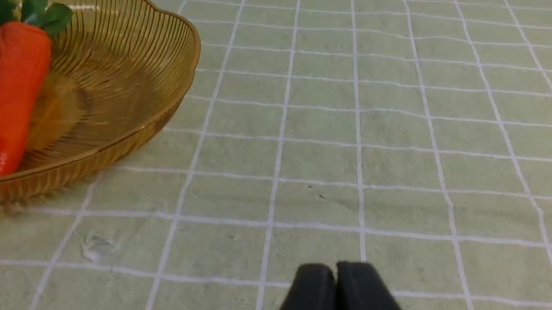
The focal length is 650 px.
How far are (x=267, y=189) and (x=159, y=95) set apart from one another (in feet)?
0.33

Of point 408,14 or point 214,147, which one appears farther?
point 408,14

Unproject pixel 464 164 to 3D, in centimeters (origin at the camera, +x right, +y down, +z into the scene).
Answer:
(11.6, 0.6, 39.8)

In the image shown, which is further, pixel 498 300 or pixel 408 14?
pixel 408 14

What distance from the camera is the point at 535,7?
23.53 inches

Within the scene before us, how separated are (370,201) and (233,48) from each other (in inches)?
7.84

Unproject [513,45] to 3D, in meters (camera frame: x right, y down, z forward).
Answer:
(0.198, -0.092, 0.534)

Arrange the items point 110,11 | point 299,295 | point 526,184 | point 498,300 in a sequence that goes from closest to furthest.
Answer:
point 299,295, point 498,300, point 526,184, point 110,11

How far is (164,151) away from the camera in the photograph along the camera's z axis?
0.40 m

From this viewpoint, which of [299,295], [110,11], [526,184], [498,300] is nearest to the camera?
[299,295]

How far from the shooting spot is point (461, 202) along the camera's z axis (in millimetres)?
369

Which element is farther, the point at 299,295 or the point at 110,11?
the point at 110,11

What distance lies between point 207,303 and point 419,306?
0.324 feet

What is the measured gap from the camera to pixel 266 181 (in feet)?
1.24

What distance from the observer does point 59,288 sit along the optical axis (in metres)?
0.31

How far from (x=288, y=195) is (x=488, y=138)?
0.481ft

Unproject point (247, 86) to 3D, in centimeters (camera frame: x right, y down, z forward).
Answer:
(-2.0, -4.8, 46.2)

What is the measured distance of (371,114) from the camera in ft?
1.45

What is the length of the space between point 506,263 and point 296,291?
257 millimetres

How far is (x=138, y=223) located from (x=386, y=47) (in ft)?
0.88

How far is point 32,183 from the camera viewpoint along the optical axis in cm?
32.2

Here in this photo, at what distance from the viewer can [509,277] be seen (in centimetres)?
32.3

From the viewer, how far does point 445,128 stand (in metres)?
0.43
